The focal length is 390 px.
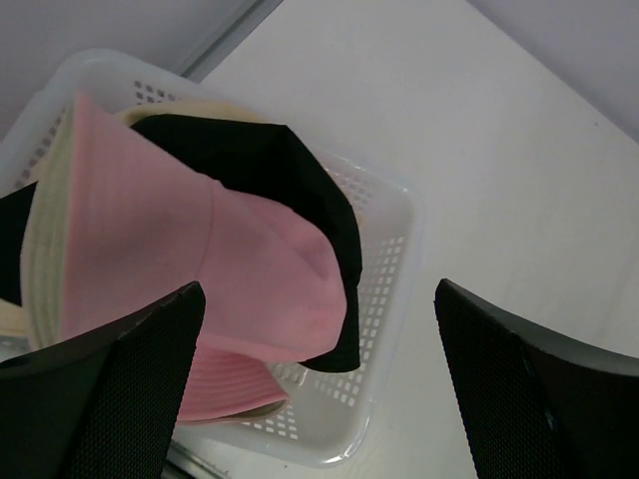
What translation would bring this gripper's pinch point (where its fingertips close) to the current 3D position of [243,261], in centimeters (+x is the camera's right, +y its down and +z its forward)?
(-4.4, -0.7, 8.8)

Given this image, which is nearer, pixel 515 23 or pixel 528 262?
pixel 528 262

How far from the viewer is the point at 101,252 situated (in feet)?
0.63

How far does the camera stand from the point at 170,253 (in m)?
0.21

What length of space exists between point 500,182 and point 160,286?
45.8 cm

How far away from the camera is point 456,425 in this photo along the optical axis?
0.43 meters

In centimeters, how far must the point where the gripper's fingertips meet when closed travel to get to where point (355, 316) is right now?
18.0

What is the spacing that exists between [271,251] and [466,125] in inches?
15.58

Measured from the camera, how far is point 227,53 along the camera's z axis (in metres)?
0.47

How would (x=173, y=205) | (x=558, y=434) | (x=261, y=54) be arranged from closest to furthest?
1. (x=558, y=434)
2. (x=173, y=205)
3. (x=261, y=54)

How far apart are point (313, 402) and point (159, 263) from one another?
20.1 cm

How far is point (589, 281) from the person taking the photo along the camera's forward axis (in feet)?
1.68

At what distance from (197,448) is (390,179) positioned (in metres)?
0.31

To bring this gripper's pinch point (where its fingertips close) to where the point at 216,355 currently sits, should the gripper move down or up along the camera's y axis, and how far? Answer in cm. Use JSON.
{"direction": "down", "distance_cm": 6.7}

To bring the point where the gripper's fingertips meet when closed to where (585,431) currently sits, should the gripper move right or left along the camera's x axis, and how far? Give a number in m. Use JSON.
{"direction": "right", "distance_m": 0.047}

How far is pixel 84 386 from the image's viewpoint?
0.246 ft

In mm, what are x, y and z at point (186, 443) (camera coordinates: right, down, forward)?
(-124, 188, 366)

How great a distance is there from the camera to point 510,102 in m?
0.55

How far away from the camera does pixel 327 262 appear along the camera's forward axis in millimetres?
272

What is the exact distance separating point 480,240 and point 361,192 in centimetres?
20.3

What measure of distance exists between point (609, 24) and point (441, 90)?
0.780ft

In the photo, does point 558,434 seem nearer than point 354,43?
Yes

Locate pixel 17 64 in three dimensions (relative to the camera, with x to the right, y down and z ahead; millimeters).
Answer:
(-239, -143, 311)

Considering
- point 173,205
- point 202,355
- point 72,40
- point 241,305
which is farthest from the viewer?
point 72,40

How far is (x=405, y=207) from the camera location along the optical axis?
1.195ft

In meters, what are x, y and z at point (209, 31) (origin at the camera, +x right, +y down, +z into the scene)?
(-0.137, -0.267, 0.489)

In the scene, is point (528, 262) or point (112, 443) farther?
point (528, 262)
